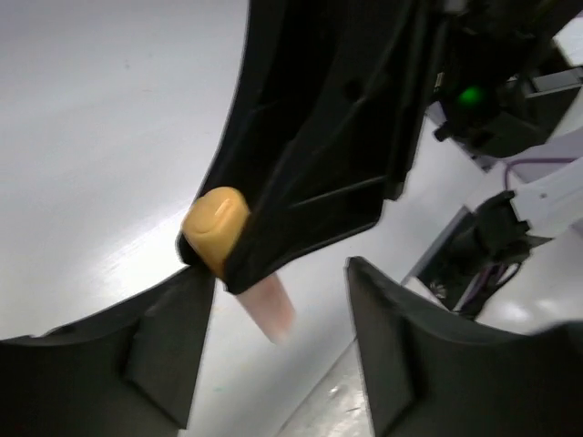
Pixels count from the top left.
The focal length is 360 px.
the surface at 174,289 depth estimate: 10 centimeters.
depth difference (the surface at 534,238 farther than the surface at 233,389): 6 centimeters.
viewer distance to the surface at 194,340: 12 centimeters.
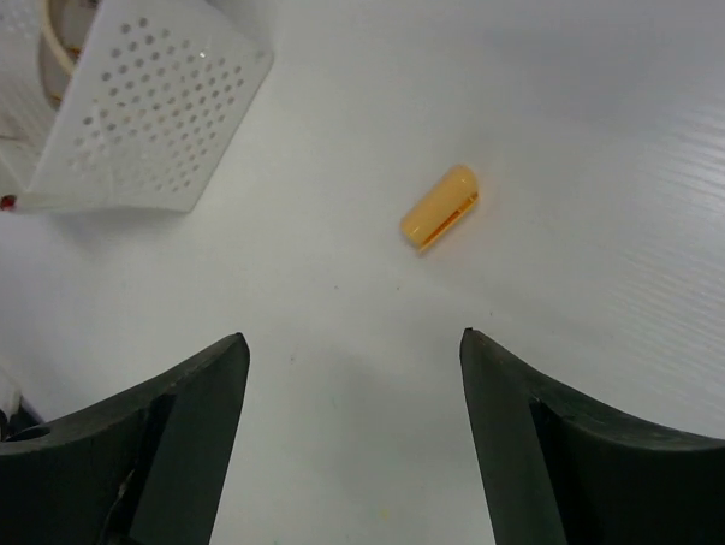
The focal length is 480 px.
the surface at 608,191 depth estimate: 20 centimeters.
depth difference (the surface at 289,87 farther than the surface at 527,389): 19 centimeters.
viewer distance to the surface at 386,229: 25 centimeters.
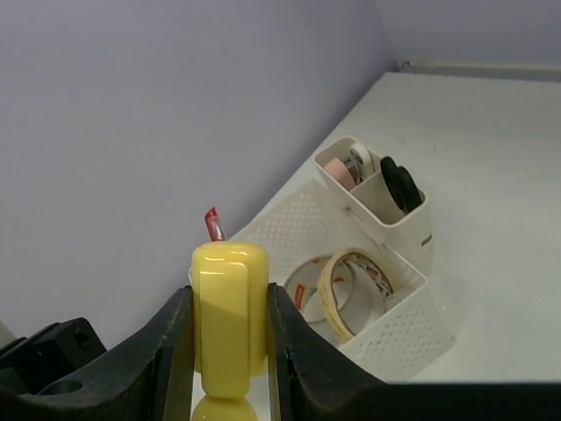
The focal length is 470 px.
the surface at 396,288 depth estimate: 44 centimeters.
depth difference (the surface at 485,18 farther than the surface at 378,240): 23 centimeters.
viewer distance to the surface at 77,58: 50 centimeters.
